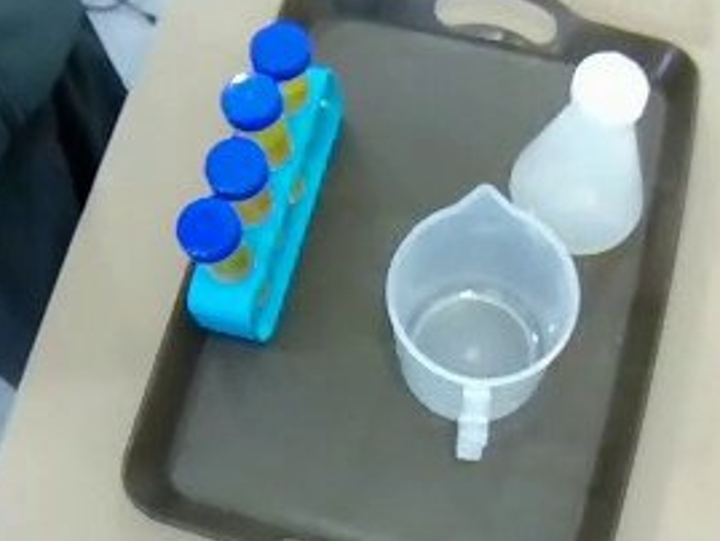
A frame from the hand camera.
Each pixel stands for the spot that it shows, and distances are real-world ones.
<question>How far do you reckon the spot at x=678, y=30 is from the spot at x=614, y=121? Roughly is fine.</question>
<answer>0.22 metres</answer>
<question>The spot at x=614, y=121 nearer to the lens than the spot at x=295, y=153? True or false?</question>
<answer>True</answer>
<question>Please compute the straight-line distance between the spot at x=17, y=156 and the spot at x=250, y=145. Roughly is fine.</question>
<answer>0.28 metres</answer>
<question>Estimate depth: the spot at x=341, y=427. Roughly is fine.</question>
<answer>0.58 metres</answer>
